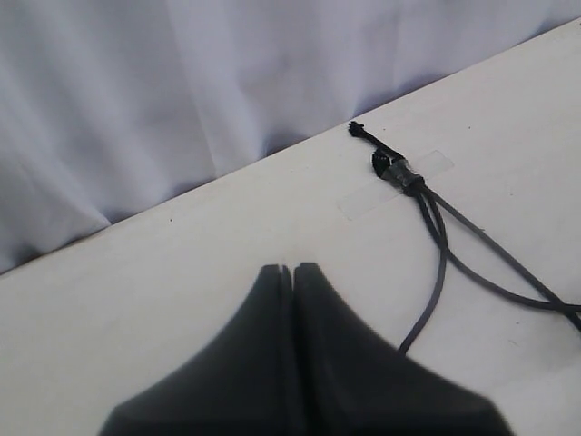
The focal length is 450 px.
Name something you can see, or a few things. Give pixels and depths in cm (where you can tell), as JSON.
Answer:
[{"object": "small knot", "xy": [391, 169], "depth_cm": 50.4}, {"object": "white curtain", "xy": [182, 91], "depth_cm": 43.7}, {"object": "clear tape strip", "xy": [364, 193]}]

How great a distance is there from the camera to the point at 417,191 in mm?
489

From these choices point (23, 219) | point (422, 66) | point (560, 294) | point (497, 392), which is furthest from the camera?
point (422, 66)

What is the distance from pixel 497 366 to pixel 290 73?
0.346 m

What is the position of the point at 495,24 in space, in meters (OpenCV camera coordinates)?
(0.271, -0.227, 0.592)

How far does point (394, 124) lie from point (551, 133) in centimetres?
17.8

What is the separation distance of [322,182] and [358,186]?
1.63 inches

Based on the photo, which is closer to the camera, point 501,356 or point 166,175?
point 501,356

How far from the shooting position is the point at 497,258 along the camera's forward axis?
0.434 metres

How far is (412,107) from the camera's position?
0.584 metres

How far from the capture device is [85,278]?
47.1 centimetres

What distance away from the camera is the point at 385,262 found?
0.445m

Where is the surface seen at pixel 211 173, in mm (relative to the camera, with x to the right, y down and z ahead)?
(-93, -29, 532)

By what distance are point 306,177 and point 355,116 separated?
0.125 m

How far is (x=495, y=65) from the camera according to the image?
24.30 inches

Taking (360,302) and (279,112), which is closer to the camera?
(360,302)

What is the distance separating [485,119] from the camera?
555 millimetres

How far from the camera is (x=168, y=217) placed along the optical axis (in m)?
0.511
